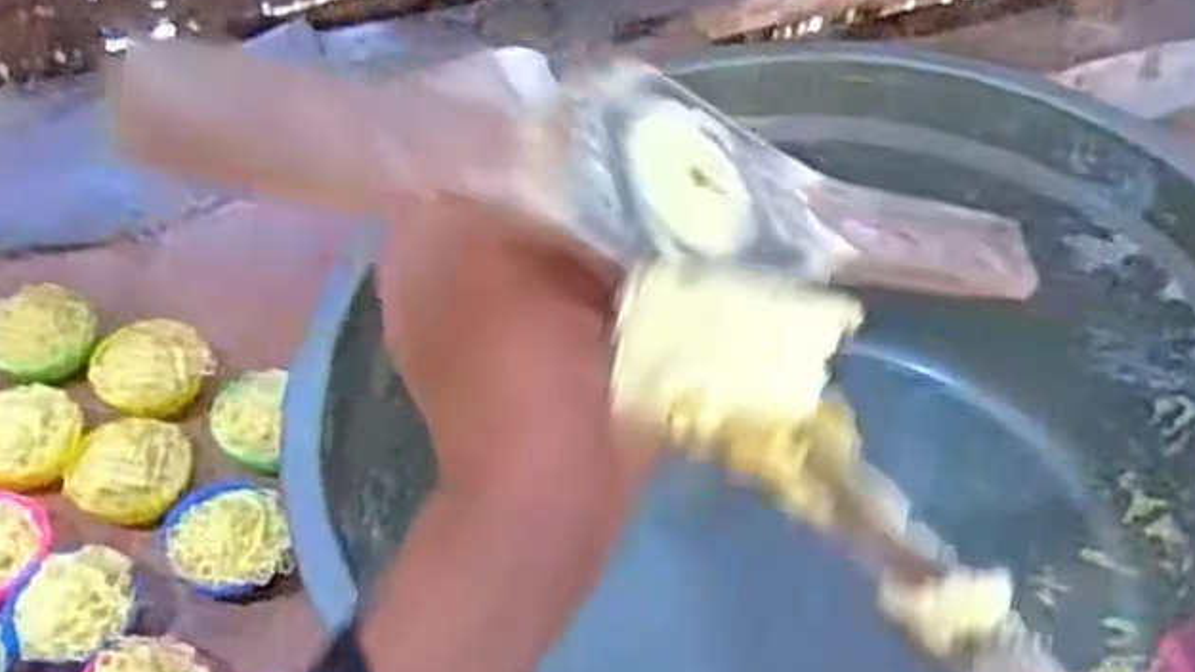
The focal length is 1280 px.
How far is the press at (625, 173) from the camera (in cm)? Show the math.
Edges: (115, 137), (1023, 238)
Real size ≈ 22.6 cm
Size in the image = √((1023 - 115)² + (238 - 137)²) = 914 px
Distance = focal length · real size / size in the image = 1280 · 22.6 / 914 = 31.6 cm
